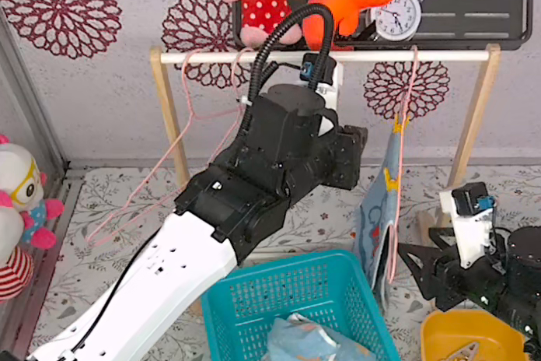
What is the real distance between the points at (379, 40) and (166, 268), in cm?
60.2
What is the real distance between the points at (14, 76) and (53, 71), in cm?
6.8
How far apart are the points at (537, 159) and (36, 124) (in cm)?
105.6
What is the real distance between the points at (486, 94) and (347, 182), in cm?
25.1
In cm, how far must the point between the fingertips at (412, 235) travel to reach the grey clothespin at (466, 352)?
30.7
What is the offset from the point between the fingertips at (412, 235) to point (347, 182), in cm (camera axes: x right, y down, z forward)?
-9.1, -6.3, -9.2
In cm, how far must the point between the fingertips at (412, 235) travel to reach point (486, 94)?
21.1
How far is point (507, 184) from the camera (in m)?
1.21
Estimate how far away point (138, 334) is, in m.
0.47
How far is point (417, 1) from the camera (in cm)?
91.6
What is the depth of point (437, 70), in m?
1.12
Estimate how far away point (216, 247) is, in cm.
49.6
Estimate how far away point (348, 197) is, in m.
1.19
